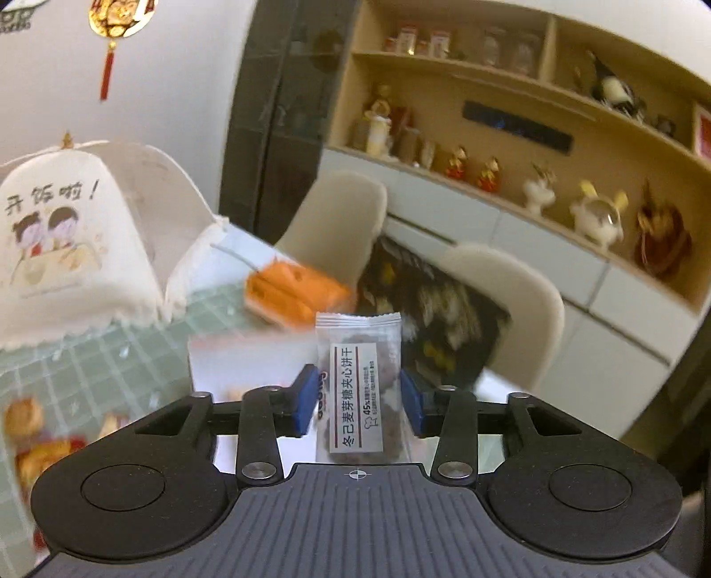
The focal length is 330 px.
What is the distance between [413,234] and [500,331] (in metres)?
0.915

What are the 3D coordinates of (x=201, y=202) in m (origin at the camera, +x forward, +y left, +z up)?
(0.713, 0.371, 0.215)

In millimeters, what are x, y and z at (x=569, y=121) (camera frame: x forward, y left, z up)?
(980, -838, 676)

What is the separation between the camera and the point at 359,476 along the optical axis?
0.061 m

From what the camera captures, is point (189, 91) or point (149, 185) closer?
point (149, 185)

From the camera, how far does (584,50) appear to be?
2.697 ft

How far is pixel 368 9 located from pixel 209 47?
96.6cm

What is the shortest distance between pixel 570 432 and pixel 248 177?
1973mm

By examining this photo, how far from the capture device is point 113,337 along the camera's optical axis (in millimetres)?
378

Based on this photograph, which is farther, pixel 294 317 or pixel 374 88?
pixel 374 88

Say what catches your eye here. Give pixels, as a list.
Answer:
- clear-wrapped sandwich biscuit packet (358, 387)

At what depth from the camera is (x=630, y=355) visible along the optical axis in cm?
84.4

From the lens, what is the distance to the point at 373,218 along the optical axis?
123.0 centimetres

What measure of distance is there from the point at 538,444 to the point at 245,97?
2079 millimetres

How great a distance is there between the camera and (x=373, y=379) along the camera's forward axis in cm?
13.9

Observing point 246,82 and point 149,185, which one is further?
point 246,82

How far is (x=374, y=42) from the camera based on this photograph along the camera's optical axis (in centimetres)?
124.2

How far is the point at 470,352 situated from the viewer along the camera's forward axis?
413 mm
